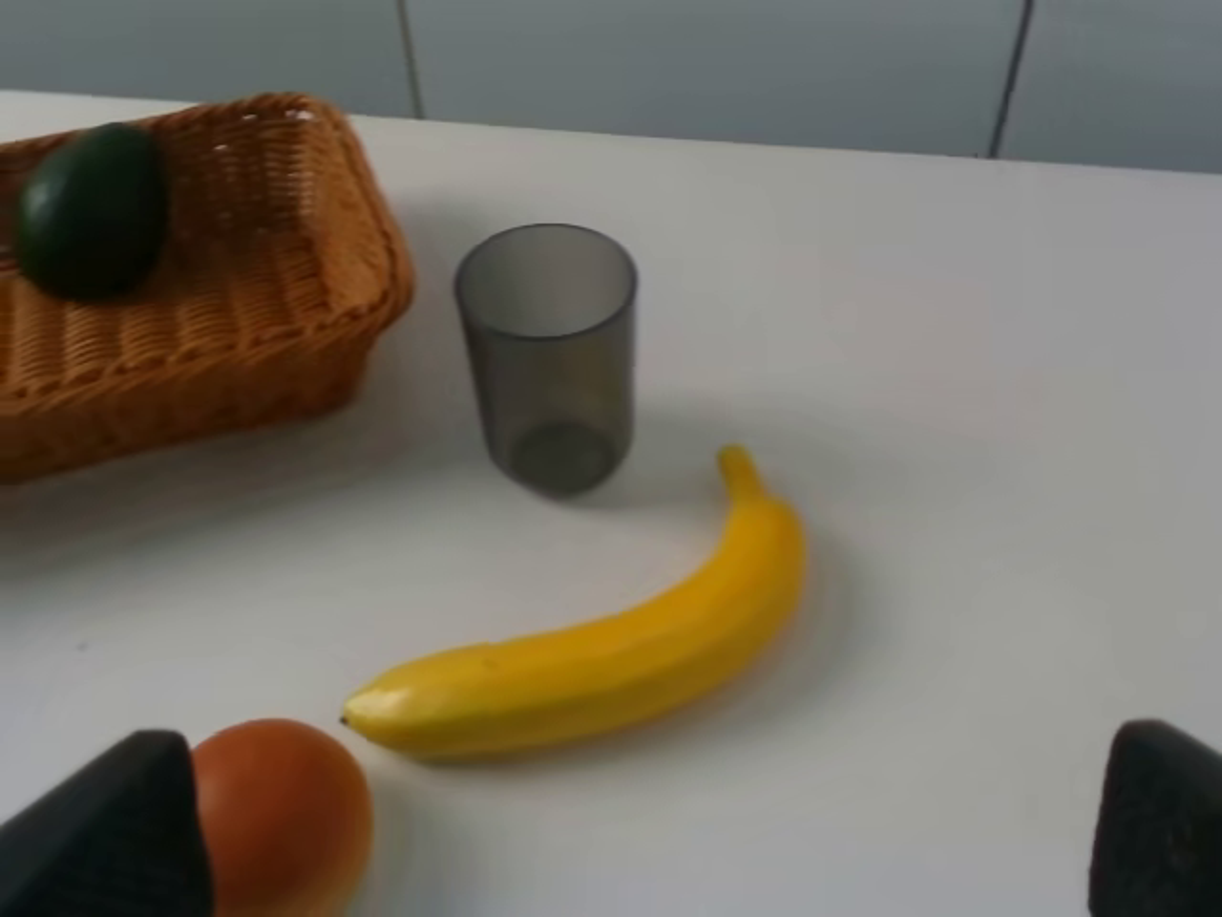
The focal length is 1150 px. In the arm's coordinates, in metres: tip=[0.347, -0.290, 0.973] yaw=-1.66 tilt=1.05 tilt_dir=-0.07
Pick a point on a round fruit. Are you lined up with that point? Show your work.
Round fruit: at (289, 812)
Going straight down, the gripper lands: below the picture
Gap right in the picture ≈ -0.110 m
Gap up in the picture ≈ 0.082 m
Picture right, in the arm's axes = (cos(yaw), sin(yaw)) = (cos(-1.66), sin(-1.66)) = (-0.089, -0.996)
Picture up, in the arm's axes = (-sin(yaw), cos(yaw)) = (0.996, -0.089)
Move = gap right × picture right + gap up × picture up = -0.110 × (-0.089, -0.996) + 0.082 × (0.996, -0.089) = (0.091, 0.102) m
Goal = tip + move = (0.347, -0.290) + (0.091, 0.102) = (0.438, -0.188) m
Length of the move = √(0.091² + 0.102²) = 0.137 m
Lined up (within 0.02 m)? 0.137 ≥ 0.02, so no
